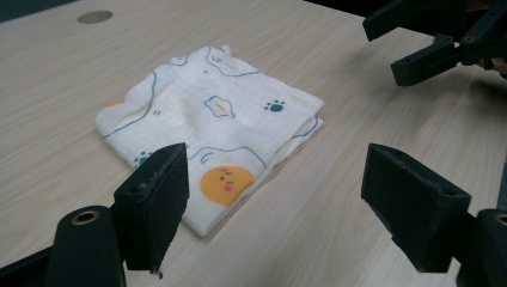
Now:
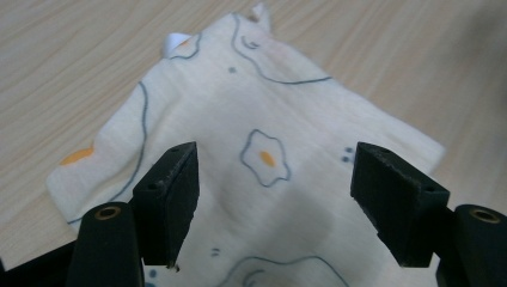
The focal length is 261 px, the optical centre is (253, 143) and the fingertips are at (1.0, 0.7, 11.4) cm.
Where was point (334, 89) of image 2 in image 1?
[261, 76]
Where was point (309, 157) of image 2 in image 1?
[246, 108]
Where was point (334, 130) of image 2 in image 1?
[260, 95]
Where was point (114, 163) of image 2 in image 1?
[135, 106]
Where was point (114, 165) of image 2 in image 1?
[135, 107]
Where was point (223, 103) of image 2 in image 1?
[198, 86]
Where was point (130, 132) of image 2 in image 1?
[145, 92]
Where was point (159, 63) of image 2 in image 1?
[164, 65]
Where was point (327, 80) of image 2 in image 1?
[258, 72]
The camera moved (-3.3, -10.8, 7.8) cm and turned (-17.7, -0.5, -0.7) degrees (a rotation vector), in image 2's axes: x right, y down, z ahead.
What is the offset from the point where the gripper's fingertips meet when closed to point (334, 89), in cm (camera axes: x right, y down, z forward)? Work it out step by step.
In image 1: (261, 76)
Lens distortion: small
With the camera's turn undone = (261, 76) rotated by (17.7, 0.5, 0.7) degrees = (266, -21)
Disparity in y = -21 − 89 = -110 px
Pixels from centre = -21 − 143 = -164 px
Depth = (focal length × move down − pixels from centre × move ahead) ÷ disparity = (261 × (-10.8) − (-164) × 7.8) ÷ (-110) = (-2818.8 − (-1279.2)) ÷ (-110) = -1539.6 ÷ (-110) = 14.0 cm
Right of the camera = (x − centre x) × depth ÷ focal length = (334 − 253) × 14.0 ÷ 261 = 4.3 cm
Down from the camera = (y − centre y) × depth ÷ focal length = (89 − 143) × 14.0 ÷ 261 = -2.9 cm
From the fingertips = (right, down, depth) − fingertips = (4.3, -2.9, 14.0) − (1.0, 0.7, 11.4) = (3.3, -3.6, 2.6) cm
Between the fingers? no
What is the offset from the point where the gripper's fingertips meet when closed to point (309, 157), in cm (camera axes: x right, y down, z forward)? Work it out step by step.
In image 1: (246, 108)
Lens distortion: small
With the camera's turn undone = (246, 108) rotated by (17.7, 0.5, 0.7) degrees = (249, 19)
Disparity in y = 19 − 157 = -138 px
Pixels from centre = 19 − 143 = -124 px
Depth = (focal length × move down − pixels from centre × move ahead) ÷ disparity = (261 × (-10.8) − (-124) × 7.8) ÷ (-138) = (-2818.8 − (-967.2)) ÷ (-138) = -1851.6 ÷ (-138) = 13.4 cm
Right of the camera = (x − centre x) × depth ÷ focal length = (309 − 253) × 13.4 ÷ 261 = 2.9 cm
Down from the camera = (y − centre y) × depth ÷ focal length = (157 − 143) × 13.4 ÷ 261 = 0.7 cm
From the fingertips = (right, down, depth) − fingertips = (2.9, 0.7, 13.4) − (1.0, 0.7, 11.4) = (1.9, 0.0, 2.0) cm
Between the fingers? no
